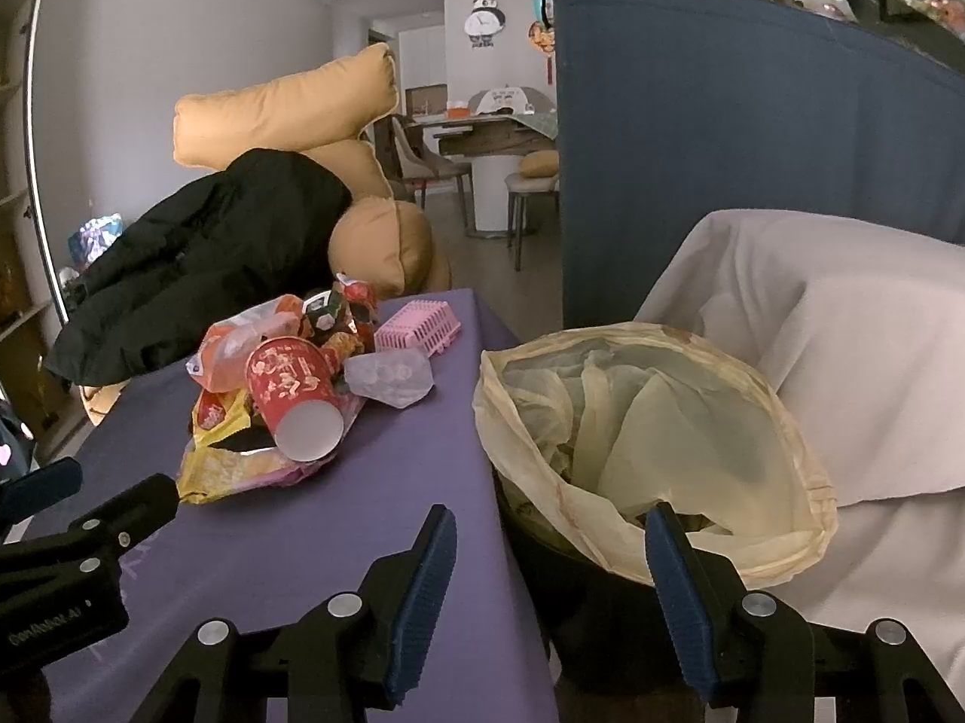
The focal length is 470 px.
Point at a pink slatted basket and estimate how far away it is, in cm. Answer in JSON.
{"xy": [426, 327], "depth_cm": 42.6}
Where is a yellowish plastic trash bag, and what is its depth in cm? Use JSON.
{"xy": [597, 425], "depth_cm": 40.6}
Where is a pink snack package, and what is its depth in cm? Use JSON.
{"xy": [220, 361], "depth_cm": 31.6}
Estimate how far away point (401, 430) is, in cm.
34.1
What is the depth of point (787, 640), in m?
0.064
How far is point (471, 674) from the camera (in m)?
0.185
